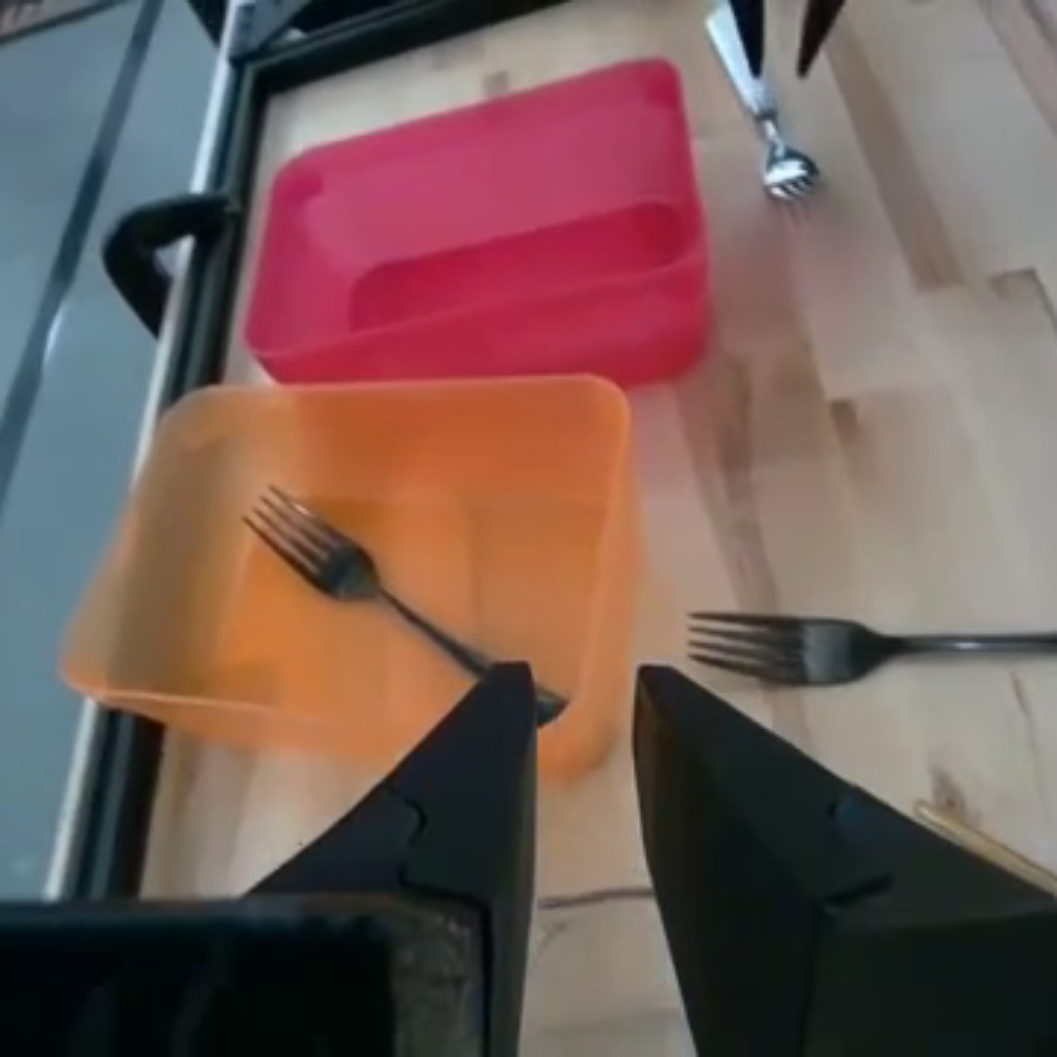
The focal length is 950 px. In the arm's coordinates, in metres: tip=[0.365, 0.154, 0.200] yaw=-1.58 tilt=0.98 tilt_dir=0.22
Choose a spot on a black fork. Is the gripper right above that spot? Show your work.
Black fork: at (389, 600)
Spot straight below the gripper: (770, 983)
Error right in the image: about -0.122 m
Error up in the image: about 0.142 m
Image right, in the arm's axes = (cos(yaw), sin(yaw)) = (cos(-1.58), sin(-1.58)) = (-0.009, -1.000)
Image up, in the arm's axes = (-sin(yaw), cos(yaw)) = (1.000, -0.009)
Move = error right * image right + error up * image up = -0.122 * (-0.009, -1.000) + 0.142 * (1.000, -0.009) = (0.143, 0.121) m
Goal = tip + move = (0.365, 0.154) + (0.143, 0.121) = (0.508, 0.275) m
Length of the move = sqrt(0.143^2 + 0.121^2) = 0.187 m
Lined up (within 0.02 m)? 0.187 >= 0.02, so no
